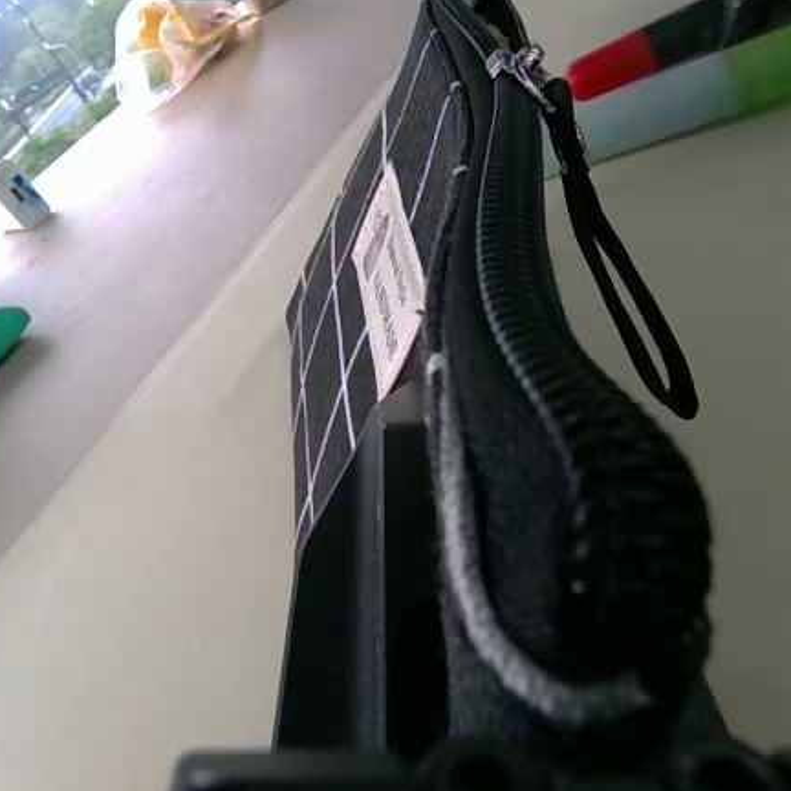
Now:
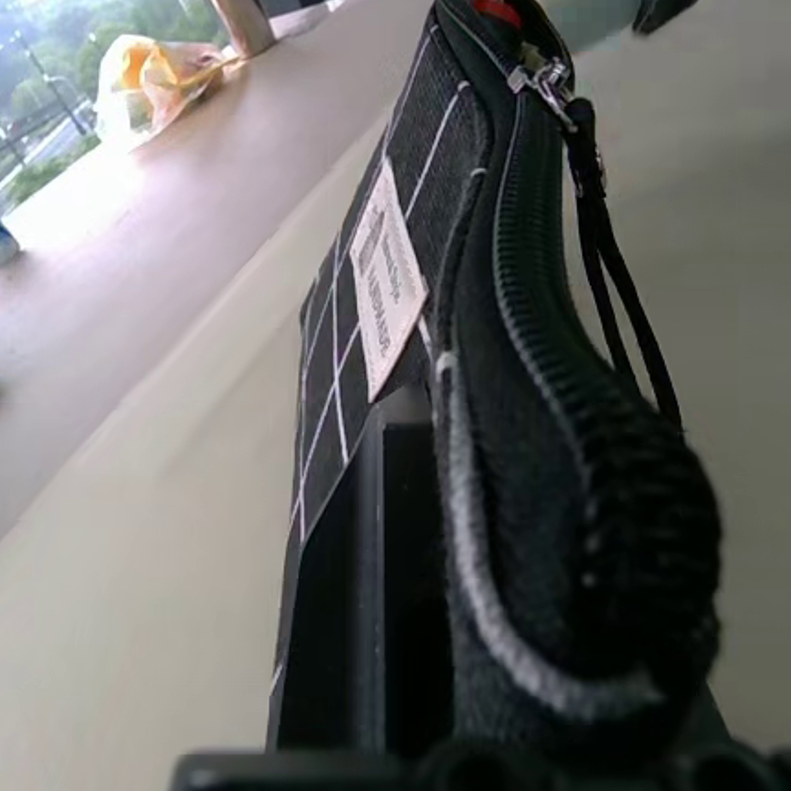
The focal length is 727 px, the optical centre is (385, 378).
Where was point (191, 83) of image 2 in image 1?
[207, 40]
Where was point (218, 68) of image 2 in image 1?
[233, 25]
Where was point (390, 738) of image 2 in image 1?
on the gripper
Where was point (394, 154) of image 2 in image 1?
on the gripper
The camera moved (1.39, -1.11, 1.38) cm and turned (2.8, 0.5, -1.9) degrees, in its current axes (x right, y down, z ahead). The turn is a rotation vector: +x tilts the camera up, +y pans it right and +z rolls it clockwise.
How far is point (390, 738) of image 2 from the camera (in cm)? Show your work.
In image 1: it moves with the camera, so can't triangulate
Depth ≈ 7.8 cm
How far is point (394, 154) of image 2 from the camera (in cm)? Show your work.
In image 1: it moves with the camera, so can't triangulate
Depth ≈ 15.2 cm
